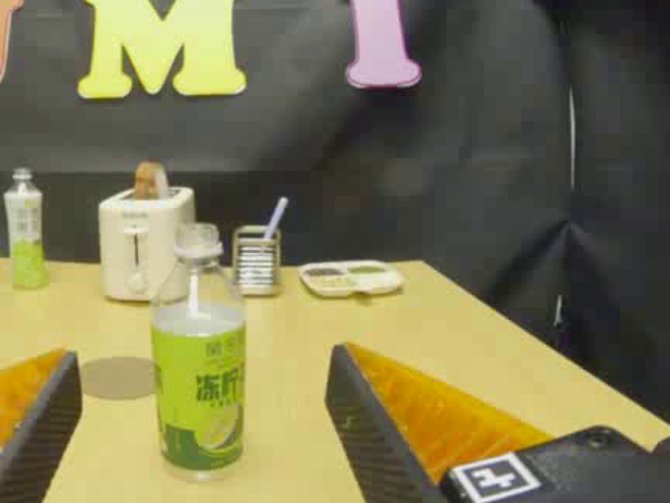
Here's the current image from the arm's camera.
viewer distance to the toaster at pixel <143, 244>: 0.65 metres
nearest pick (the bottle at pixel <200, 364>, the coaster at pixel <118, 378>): the bottle
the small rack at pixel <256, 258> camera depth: 0.75 metres
